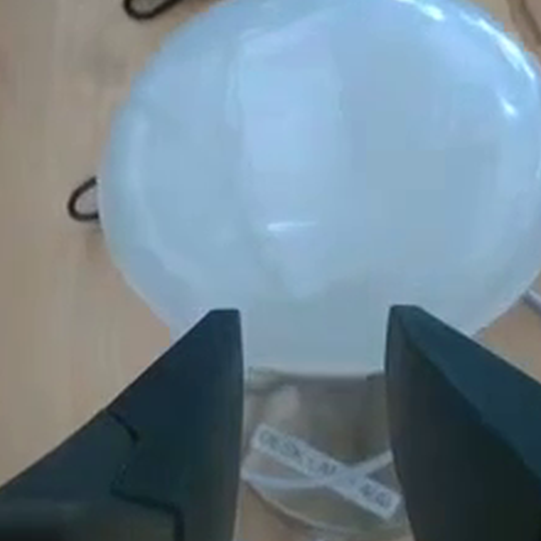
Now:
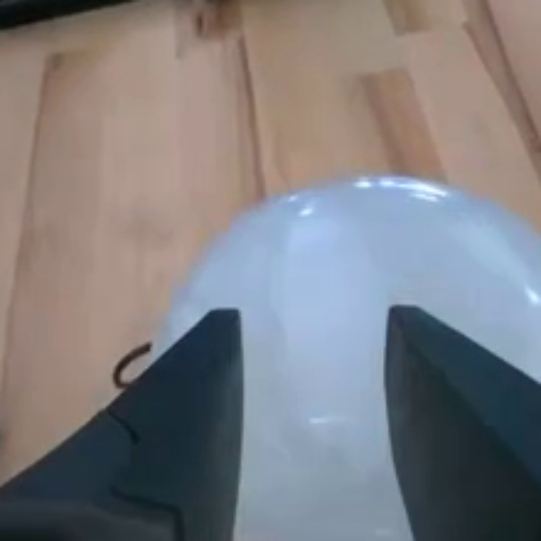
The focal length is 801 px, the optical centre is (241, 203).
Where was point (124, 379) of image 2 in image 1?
[80, 211]
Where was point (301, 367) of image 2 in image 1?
[259, 164]
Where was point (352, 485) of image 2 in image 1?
[309, 281]
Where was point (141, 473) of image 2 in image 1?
on the gripper
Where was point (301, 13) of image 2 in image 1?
out of view
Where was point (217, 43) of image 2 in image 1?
out of view
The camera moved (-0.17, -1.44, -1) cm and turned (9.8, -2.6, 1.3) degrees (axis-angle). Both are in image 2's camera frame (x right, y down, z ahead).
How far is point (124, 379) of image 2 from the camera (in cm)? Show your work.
Same point in image 1: (80, 211)
Lens distortion: small
Corrected for the turn = (80, 211) rotated by (-9.8, 2.6, -1.3) degrees = (117, 352)
Parallax in y = 352 − 379 = -27 px
Pixels from centre = 352 − 203 = 149 px
Depth = (focal length × move down − pixels from centre × move ahead) ÷ parallax = (801 × (-1.44) − 149 × (-1)) ÷ (-27) = (-1153.44 − (-149)) ÷ (-27) = -1004.44 ÷ (-27) = 37.2 cm
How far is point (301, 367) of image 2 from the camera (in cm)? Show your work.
Same point in image 1: (259, 164)
Lens distortion: small
Corrected for the turn = (259, 164) rotated by (-9.8, 2.6, -1.3) degrees = (296, 301)
Parallax in y = 301 − 367 = -66 px
Pixels from centre = 301 − 203 = 98 px
Depth = (focal length × move down − pixels from centre × move ahead) ÷ parallax = (801 × (-1.44) − 98 × (-1)) ÷ (-66) = (-1153.44 − (-98)) ÷ (-66) = -1055.44 ÷ (-66) = 16.0 cm
